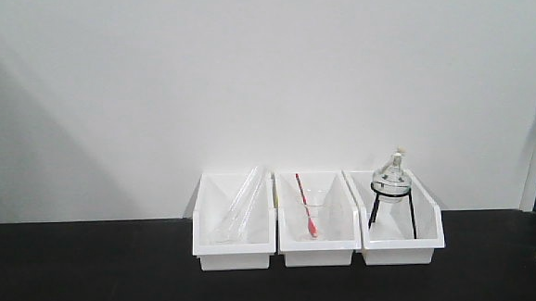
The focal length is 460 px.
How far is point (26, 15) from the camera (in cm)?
87.1
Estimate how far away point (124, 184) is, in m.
1.025
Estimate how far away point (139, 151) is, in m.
0.993
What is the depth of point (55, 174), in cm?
101.2
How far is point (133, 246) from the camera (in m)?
0.961
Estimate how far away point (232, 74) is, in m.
0.941
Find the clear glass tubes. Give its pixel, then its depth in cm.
(231, 225), 99.7 cm
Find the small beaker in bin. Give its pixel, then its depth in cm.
(316, 215), 101.3 cm
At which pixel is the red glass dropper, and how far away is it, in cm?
(312, 227), 98.5 cm
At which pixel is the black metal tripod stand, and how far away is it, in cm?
(376, 195), 103.6 cm
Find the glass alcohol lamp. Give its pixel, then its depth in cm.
(392, 173), 90.4 cm
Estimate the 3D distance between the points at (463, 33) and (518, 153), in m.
0.316
